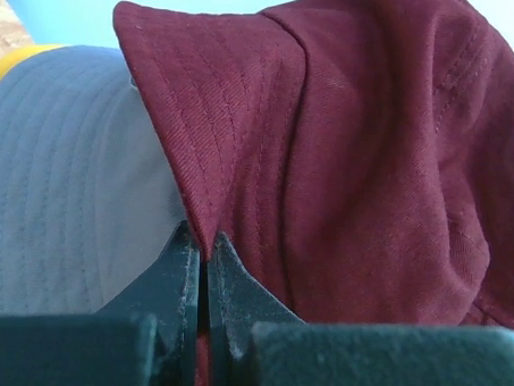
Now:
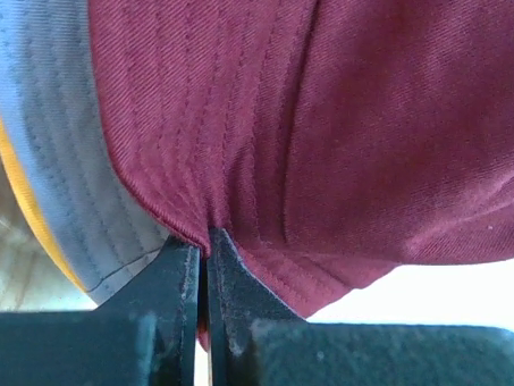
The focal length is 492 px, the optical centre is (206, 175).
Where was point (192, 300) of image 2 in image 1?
on the gripper
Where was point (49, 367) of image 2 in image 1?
on the gripper
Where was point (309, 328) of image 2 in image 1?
on the gripper
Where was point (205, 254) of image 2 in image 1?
on the gripper
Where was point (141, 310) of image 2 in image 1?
on the gripper
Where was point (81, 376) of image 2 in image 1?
on the gripper
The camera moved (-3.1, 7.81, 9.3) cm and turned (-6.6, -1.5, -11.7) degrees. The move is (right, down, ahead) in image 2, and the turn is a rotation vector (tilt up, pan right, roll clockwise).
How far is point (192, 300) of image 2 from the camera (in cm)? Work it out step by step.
Match in image 1: it moves with the camera, so can't triangulate
Estimated depth ≈ 8.8 cm
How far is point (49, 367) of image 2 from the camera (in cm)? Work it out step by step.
Match in image 1: it moves with the camera, so can't triangulate
Estimated depth ≈ 3.2 cm
